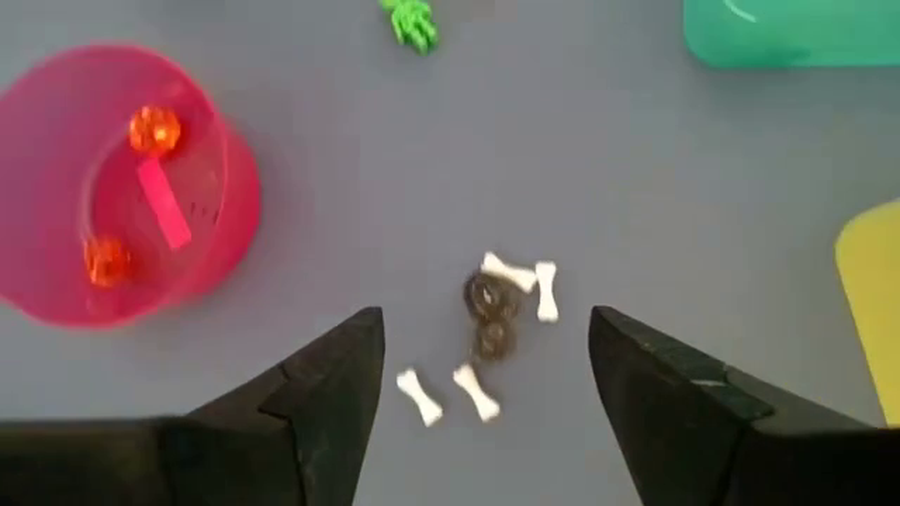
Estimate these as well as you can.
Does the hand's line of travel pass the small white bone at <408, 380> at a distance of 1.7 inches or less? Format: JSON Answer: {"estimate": false}
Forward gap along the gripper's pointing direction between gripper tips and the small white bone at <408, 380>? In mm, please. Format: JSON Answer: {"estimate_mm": 76}
